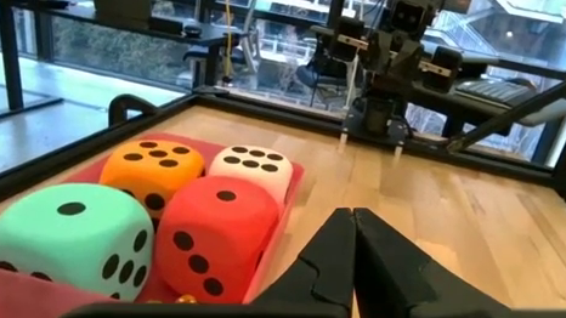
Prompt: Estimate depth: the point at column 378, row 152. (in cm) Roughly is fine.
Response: It's roughly 65 cm from the lens.

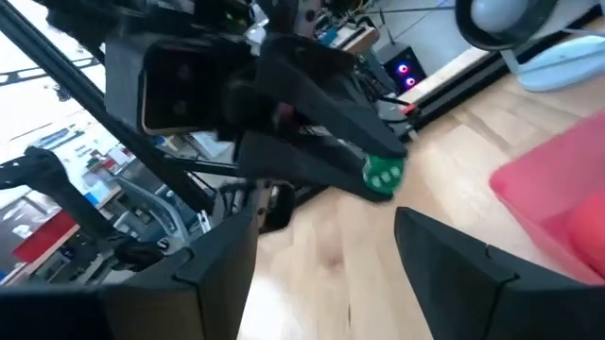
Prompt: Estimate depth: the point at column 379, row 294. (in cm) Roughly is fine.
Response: It's roughly 33 cm from the lens.

